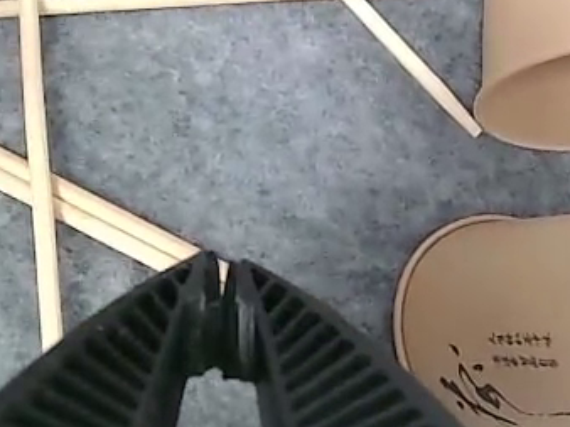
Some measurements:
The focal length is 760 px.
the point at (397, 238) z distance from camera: 24.3 centimetres.
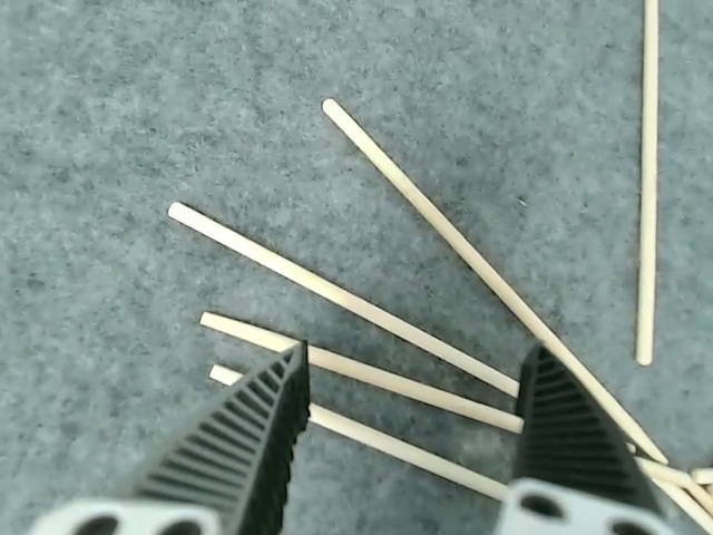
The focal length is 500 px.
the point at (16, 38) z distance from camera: 16.8 centimetres.
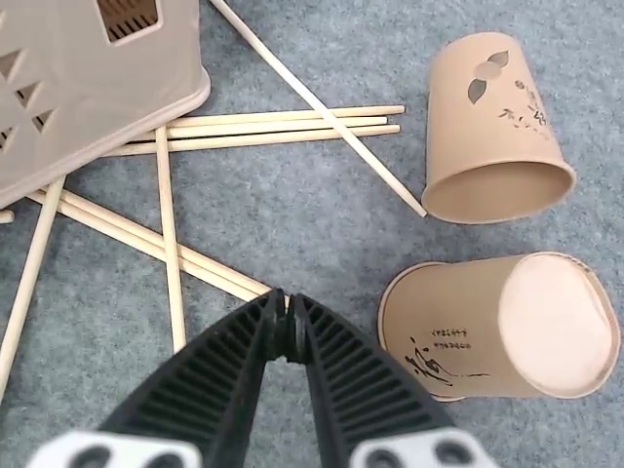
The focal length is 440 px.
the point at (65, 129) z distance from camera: 18.9 centimetres.
